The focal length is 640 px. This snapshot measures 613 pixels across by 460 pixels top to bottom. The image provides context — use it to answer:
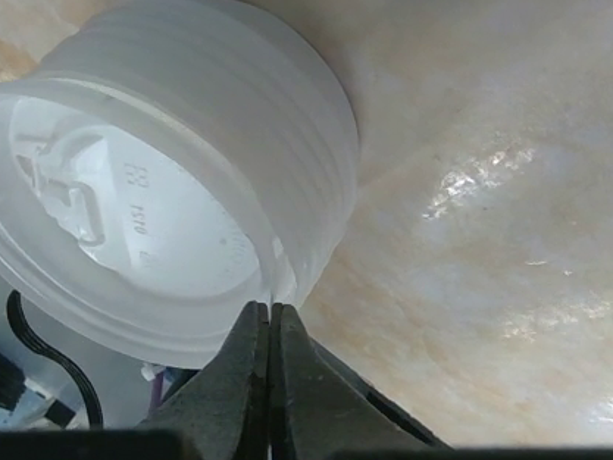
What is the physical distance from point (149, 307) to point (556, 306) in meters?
0.120

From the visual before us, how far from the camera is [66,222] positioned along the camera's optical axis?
6.75 inches

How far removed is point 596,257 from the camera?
0.169 m

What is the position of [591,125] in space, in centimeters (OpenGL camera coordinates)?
(6.1, 2.2, -13.9)

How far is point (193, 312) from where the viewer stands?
17.8 cm

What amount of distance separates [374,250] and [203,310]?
0.213 feet

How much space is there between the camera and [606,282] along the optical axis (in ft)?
0.571

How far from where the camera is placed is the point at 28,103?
0.145 metres

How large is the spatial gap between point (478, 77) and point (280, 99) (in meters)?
0.044

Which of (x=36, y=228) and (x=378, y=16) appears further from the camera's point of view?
(x=36, y=228)

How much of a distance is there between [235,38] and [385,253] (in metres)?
0.095

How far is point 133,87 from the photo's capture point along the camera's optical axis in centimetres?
12.9

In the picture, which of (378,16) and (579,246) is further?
(579,246)

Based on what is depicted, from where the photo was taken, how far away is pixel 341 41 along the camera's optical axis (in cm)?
15.3

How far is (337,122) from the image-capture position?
15.6 centimetres

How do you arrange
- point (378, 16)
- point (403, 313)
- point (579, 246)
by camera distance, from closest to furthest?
point (378, 16), point (579, 246), point (403, 313)

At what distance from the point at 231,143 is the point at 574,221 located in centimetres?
8.9

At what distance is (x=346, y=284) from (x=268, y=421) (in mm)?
155

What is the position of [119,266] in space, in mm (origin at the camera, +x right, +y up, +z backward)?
(-53, -10, -178)

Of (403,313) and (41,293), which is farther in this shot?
(403,313)

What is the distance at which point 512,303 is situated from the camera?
0.200m

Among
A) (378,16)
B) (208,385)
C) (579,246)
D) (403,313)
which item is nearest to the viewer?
(208,385)

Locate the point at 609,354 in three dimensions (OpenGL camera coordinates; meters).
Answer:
(0.092, -0.038, -0.198)
